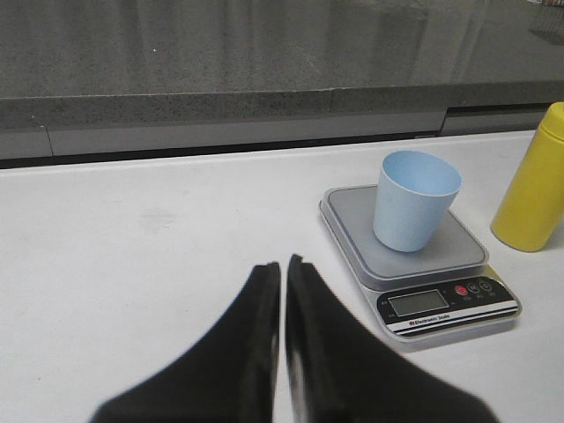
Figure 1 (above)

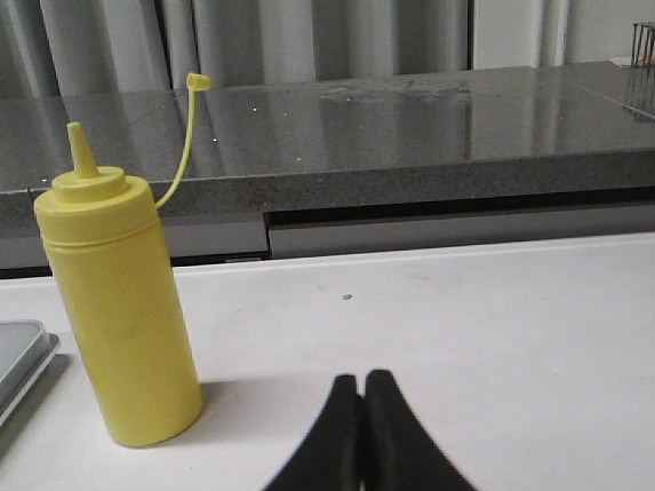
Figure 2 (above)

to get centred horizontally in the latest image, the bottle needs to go right.
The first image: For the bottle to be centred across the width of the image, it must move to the left.
